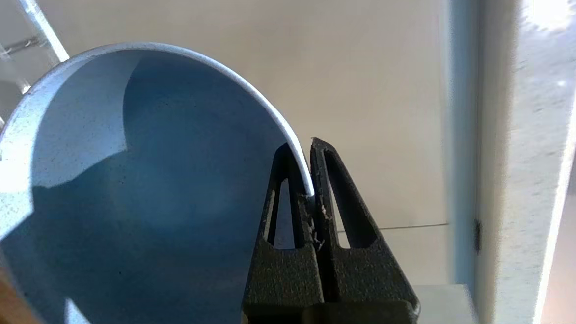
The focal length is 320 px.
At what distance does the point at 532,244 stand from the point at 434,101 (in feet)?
0.515

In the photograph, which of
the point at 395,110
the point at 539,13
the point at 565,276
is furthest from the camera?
the point at 565,276

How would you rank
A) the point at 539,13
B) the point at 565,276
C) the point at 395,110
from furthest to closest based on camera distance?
the point at 565,276 > the point at 395,110 > the point at 539,13

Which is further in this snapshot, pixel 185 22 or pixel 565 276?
pixel 565 276

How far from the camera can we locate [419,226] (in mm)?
328

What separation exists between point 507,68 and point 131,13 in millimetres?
271

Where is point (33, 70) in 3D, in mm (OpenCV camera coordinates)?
(-235, -84, 288)

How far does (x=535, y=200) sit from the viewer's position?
25.3 centimetres

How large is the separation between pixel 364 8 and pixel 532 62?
11.0 cm

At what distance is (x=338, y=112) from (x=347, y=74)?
0.110 ft

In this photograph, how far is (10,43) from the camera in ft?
0.902

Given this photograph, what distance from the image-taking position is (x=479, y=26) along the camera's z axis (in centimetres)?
21.4

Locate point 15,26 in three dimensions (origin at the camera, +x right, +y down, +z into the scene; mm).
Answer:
(-231, -114, 265)

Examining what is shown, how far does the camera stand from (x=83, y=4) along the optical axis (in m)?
0.246

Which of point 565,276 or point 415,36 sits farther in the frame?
point 565,276

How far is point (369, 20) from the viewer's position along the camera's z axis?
8.82 inches

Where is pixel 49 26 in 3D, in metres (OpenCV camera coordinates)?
(-0.198, -0.112, 0.260)

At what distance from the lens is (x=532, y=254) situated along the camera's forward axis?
0.935 ft

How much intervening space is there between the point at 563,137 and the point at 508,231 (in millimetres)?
94

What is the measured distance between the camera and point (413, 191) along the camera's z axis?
0.305m

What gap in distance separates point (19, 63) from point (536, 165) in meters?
0.440

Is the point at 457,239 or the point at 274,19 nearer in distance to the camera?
the point at 274,19

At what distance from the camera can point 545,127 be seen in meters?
0.220
